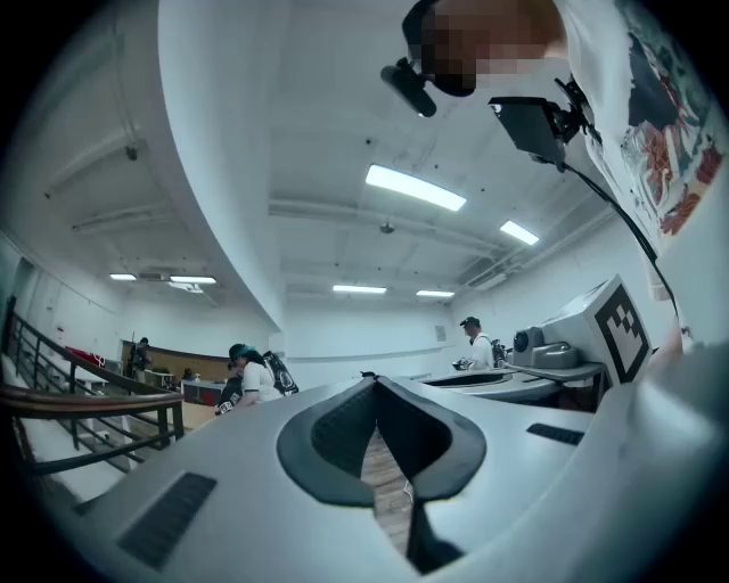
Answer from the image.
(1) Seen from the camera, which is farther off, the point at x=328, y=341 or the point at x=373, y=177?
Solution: The point at x=328, y=341
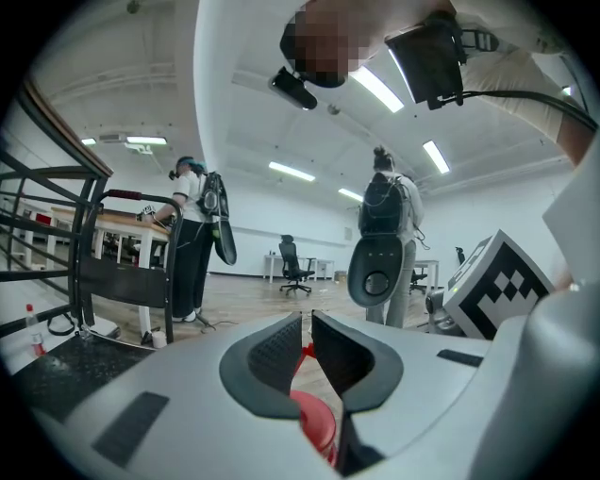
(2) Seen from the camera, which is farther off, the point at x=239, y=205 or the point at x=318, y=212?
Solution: The point at x=318, y=212
